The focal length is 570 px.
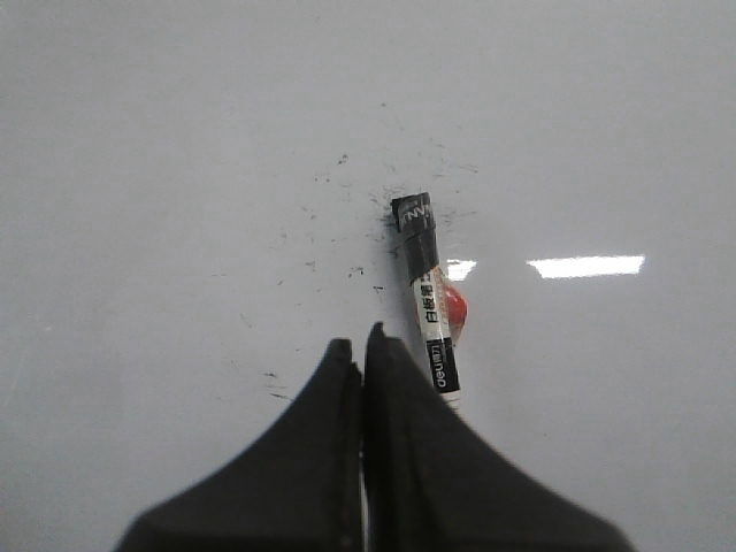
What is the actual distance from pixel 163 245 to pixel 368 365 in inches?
10.70

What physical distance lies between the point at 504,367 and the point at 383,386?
242mm

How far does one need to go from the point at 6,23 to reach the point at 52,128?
8.3 cm

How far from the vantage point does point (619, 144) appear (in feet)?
1.080

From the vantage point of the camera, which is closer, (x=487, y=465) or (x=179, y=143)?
(x=487, y=465)

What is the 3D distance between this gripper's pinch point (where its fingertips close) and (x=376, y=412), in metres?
0.024

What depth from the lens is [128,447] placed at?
0.326 m

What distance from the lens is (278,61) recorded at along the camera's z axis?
351 millimetres

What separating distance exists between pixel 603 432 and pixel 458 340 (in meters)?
0.090

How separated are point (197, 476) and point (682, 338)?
0.279 metres

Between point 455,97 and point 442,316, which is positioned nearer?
point 442,316

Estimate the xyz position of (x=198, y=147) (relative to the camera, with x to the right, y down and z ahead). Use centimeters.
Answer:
(-10.4, -6.4, 34.9)

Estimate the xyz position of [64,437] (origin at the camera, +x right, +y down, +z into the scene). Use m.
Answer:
(-0.175, 0.106, 0.329)

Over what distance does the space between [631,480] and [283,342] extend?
0.203 m

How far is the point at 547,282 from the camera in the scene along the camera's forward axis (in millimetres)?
322

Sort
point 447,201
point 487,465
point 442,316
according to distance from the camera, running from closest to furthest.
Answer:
point 487,465, point 442,316, point 447,201

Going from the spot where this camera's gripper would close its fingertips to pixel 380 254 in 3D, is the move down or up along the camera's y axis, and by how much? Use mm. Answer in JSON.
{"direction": "up", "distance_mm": 32}

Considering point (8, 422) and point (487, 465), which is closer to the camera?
point (487, 465)

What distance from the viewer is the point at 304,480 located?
0.207 feet

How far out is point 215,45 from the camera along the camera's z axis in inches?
13.99

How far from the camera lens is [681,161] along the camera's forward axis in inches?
12.82

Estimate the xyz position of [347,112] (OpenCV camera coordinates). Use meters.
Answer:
(-0.013, -0.085, 0.344)

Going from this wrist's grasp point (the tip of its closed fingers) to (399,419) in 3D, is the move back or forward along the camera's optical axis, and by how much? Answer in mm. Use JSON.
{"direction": "back", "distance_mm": 36}

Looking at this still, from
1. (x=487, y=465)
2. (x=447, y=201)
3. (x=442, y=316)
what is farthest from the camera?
(x=447, y=201)

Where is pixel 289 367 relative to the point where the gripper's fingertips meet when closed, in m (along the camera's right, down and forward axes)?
(-0.045, 0.033, 0.210)

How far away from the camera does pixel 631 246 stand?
32.1 cm

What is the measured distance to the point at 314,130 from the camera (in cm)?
34.4
